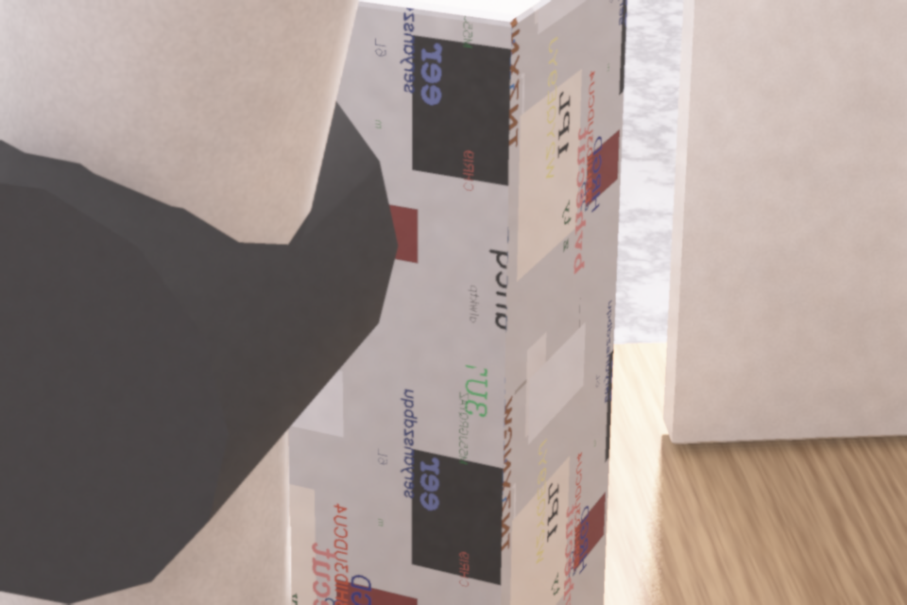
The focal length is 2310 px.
Question: Estimate the camera's range to pixel (x=312, y=407).
Answer: Somewhere near 18.4 inches.

Question: Could you estimate how far pixel (x=662, y=317) is from the camera?
Answer: About 96.3 inches.

Question: How far is pixel (x=300, y=566) from where the picture was taken?
Answer: It's 19.1 inches away.

